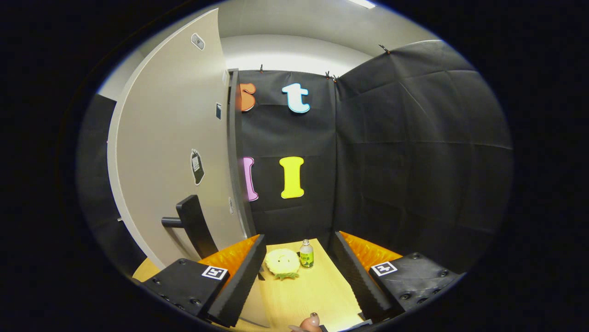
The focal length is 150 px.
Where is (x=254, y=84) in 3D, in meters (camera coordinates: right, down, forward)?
(-0.290, -0.678, 0.823)

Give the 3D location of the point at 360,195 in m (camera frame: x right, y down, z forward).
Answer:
(0.364, 0.158, 0.819)

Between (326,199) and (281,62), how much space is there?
47.40 inches

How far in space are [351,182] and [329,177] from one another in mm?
159

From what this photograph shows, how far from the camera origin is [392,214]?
24.27 inches

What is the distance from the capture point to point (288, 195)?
96.9 cm

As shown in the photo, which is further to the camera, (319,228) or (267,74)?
(319,228)

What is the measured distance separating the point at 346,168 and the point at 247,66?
3.588 ft

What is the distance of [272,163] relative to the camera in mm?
922

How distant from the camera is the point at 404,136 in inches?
20.73

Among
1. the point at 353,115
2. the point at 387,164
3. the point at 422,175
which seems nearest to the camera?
the point at 422,175

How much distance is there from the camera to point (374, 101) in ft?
2.069

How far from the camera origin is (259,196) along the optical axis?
0.934m

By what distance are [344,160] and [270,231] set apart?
75.3 centimetres

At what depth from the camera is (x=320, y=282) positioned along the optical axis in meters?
0.490

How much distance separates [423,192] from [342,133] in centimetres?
63.5

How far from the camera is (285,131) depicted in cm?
91.0

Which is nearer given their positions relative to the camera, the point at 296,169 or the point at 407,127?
the point at 407,127

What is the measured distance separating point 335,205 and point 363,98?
2.668ft

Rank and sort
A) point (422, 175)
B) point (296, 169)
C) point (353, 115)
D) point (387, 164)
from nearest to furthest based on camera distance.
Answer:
point (422, 175), point (387, 164), point (353, 115), point (296, 169)

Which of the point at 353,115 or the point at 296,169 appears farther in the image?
the point at 296,169

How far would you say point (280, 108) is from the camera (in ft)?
2.876

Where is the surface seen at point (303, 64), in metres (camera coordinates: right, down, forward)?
(0.046, -0.922, 0.854)
